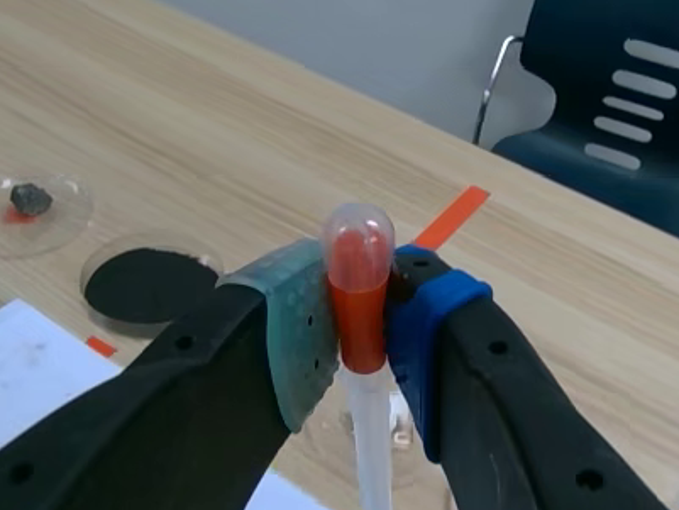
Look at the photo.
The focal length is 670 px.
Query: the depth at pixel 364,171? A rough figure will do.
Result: 59 cm
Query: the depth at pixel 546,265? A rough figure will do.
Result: 52 cm
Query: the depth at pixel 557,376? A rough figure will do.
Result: 43 cm
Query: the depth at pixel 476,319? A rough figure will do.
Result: 9 cm
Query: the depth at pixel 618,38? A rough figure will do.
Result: 105 cm
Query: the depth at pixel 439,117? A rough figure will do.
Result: 133 cm
